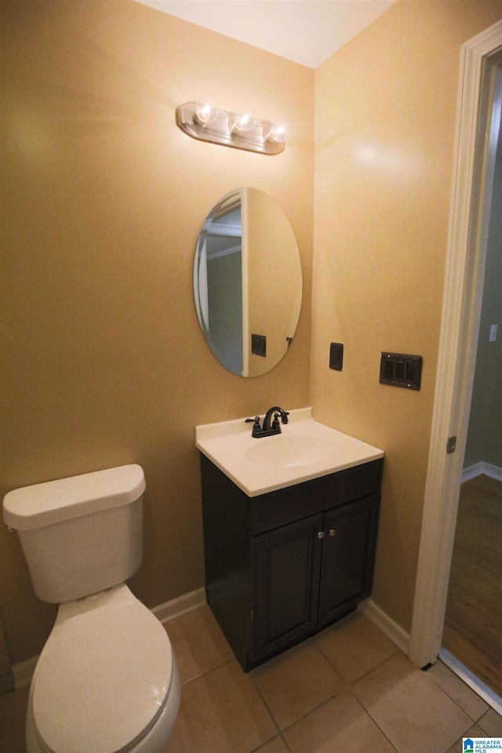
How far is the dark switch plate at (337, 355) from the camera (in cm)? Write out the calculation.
Endpoints: (337, 342), (335, 371)
True size ≈ 13.8 cm
Size in pixels = √((337 - 335)² + (371 - 342)²) = 29 px
Focal length ≈ 330 px
Distance from the camera = focal length · true size / size in pixels = 330 · 13.8 / 29 = 157.0 cm
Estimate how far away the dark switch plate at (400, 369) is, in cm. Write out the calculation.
Endpoints: (379, 368), (421, 373)
True size ≈ 16.5 cm
Size in pixels = √((421 - 379)² + (373 - 368)²) = 42 px
Distance from the camera = focal length · true size / size in pixels = 330 · 16.5 / 42 = 129.6 cm
